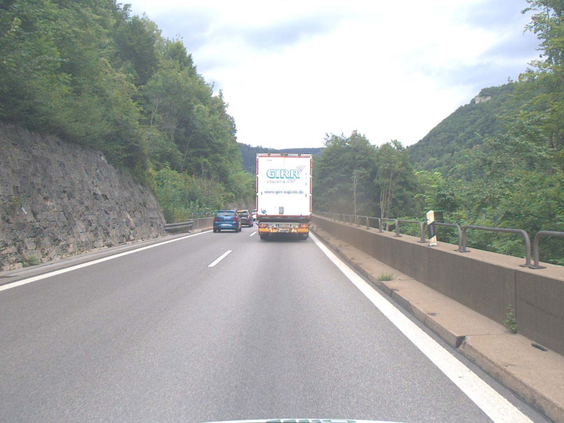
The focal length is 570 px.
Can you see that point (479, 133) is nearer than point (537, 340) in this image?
No

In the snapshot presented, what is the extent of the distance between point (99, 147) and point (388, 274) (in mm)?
16851

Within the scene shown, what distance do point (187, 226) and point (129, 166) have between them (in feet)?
28.0

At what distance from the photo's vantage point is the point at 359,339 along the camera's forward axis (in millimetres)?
6822

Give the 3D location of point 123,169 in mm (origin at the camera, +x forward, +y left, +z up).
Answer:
(27542, 7655, 1949)

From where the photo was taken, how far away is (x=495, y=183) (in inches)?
956

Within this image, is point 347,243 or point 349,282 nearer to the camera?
point 349,282

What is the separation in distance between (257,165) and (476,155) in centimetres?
1001

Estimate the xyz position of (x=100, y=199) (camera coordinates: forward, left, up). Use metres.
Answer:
(22.59, 7.21, 0.44)

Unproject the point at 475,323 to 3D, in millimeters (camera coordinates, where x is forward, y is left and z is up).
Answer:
(7146, -2426, -1333)

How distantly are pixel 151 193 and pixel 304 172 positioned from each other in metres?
10.3

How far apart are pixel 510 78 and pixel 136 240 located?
25.1 m

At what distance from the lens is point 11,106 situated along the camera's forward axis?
1666cm

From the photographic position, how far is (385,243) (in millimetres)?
14877

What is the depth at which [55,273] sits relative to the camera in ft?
43.4

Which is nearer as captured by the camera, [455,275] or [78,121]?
[455,275]

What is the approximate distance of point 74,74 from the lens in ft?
84.6

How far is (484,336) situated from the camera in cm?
643

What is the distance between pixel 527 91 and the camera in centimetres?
3586

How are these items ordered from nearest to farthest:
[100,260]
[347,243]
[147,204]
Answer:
[100,260] < [347,243] < [147,204]

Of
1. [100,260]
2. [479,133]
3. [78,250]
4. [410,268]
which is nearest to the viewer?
[410,268]

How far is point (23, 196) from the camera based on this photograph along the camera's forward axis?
15.9 m

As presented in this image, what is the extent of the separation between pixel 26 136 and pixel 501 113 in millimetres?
31402
